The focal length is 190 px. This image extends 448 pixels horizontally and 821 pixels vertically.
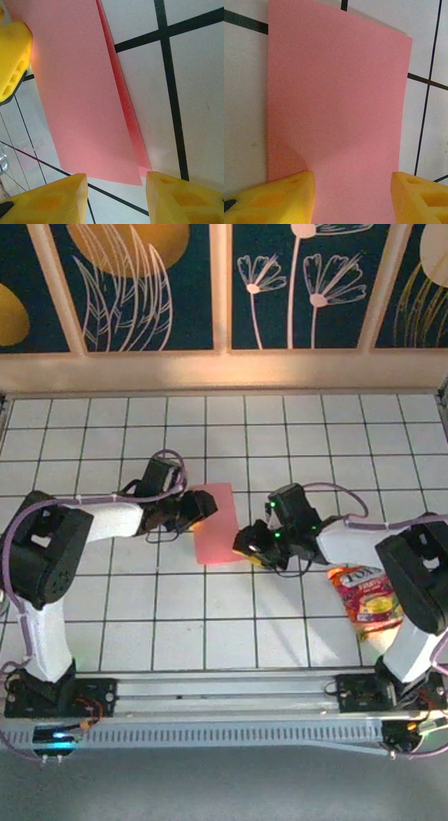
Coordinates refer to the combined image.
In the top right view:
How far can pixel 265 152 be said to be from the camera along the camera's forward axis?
0.265 ft

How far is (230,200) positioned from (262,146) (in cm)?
2.2

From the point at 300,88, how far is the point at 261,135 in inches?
1.04

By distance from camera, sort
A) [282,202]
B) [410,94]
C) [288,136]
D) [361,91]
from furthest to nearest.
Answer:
[410,94]
[361,91]
[288,136]
[282,202]

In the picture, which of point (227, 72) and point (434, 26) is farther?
point (434, 26)

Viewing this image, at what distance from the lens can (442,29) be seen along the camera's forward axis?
15.8cm

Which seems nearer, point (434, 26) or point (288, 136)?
point (288, 136)

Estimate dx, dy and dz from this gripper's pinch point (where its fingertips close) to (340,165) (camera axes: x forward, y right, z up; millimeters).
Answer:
(14, -5, 4)

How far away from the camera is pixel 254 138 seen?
0.08 metres

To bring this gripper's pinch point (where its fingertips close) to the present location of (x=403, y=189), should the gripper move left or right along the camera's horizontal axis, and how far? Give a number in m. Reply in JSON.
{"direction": "right", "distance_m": 0.019}

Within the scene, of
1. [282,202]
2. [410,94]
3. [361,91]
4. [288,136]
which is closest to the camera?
[282,202]

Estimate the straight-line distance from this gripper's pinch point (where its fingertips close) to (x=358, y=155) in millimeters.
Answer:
23

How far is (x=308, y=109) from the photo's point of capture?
0.09 meters

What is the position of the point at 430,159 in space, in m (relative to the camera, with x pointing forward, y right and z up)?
(0.177, 0.094, -0.047)

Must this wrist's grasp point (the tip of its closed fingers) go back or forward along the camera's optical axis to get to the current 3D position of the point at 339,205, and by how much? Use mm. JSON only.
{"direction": "forward", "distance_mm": 17}

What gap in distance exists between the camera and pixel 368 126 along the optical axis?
0.12 metres

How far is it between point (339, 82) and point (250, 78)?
0.04 meters

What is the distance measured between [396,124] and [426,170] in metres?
0.08

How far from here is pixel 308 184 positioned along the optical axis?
0.274 ft

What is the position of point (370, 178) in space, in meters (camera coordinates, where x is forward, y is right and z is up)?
(0.124, 0.024, -0.045)

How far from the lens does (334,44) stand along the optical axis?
9.4cm

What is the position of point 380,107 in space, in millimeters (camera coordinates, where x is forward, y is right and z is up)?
(121, 30, 3)

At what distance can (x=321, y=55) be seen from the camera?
0.296 feet

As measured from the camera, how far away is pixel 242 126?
0.07 meters

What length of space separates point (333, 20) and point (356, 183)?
9.5cm
